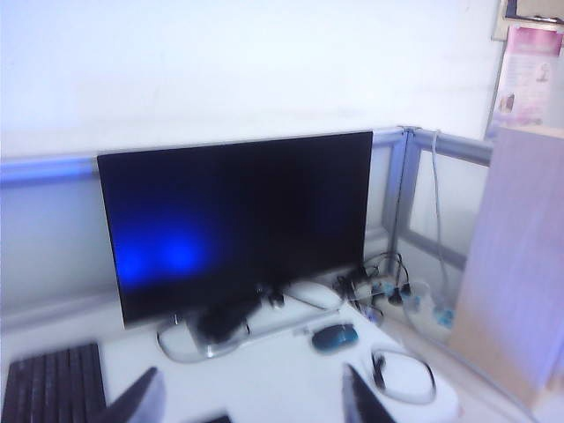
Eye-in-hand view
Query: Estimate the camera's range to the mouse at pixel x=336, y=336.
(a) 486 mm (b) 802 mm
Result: (b)
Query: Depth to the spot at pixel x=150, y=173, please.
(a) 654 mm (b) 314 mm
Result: (a)
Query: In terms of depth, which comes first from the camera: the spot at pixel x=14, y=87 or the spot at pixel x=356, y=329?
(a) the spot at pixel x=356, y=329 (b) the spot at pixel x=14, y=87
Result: (b)
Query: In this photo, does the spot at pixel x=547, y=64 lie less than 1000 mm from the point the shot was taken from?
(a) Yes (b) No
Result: (b)
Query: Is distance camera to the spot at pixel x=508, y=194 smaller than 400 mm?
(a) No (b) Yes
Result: (a)
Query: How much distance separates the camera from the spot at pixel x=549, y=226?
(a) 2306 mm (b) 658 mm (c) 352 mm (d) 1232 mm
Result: (b)
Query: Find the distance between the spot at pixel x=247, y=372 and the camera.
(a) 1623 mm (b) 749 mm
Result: (b)
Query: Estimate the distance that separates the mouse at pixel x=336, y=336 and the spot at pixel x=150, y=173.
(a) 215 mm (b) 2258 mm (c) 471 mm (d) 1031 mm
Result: (c)
